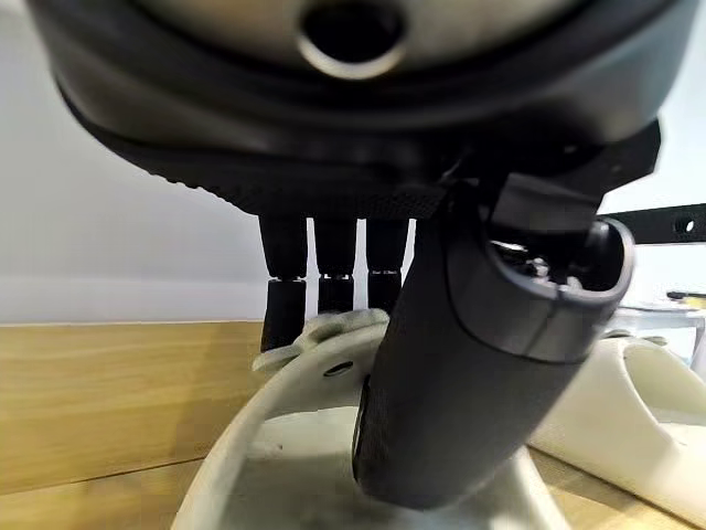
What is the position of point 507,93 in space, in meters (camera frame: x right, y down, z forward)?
(0.018, -0.024, 0.044)

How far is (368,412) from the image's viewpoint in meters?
0.087

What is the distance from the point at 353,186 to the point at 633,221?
0.794 feet

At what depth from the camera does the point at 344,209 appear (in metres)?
0.083

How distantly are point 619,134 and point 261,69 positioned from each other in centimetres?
5.2

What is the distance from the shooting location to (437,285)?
60 mm

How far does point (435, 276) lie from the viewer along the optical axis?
0.198ft

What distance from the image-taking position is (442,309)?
6.0 cm

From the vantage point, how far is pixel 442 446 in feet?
0.243

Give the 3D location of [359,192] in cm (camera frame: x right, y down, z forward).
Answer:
(-0.2, -1.7, 6.7)

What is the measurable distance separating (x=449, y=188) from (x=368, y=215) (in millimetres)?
32

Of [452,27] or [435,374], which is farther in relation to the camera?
[435,374]

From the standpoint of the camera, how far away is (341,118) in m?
0.048

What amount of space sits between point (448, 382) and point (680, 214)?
0.232 metres

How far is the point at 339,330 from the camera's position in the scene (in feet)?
0.355

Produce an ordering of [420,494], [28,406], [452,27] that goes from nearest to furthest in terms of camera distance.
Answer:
1. [452,27]
2. [420,494]
3. [28,406]

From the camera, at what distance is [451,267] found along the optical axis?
2.26 inches

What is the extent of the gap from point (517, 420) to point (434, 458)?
22 mm

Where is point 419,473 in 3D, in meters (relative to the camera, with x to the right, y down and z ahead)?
(0.012, 0.047, 0.081)

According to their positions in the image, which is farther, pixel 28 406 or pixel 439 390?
pixel 28 406

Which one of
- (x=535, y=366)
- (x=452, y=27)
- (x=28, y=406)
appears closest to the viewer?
(x=452, y=27)

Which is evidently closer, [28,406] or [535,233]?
[535,233]
